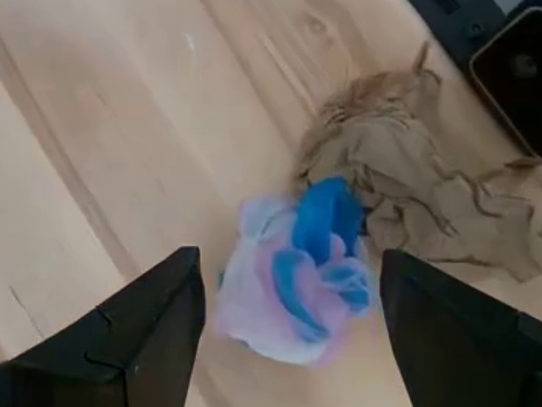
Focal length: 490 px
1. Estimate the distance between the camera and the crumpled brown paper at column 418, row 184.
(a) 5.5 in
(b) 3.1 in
a
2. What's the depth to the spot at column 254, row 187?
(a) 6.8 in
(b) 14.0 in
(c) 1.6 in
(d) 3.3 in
a
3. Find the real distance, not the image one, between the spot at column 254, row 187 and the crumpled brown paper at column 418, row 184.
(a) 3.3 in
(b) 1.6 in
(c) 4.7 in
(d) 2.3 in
d
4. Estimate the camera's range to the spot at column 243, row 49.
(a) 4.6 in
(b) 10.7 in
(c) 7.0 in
c
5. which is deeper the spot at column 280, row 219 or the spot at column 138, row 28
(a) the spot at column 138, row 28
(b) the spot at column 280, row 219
a
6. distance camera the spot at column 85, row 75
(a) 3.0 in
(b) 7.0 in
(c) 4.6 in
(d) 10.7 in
b
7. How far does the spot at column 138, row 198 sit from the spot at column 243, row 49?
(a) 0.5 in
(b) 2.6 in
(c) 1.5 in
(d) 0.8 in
b
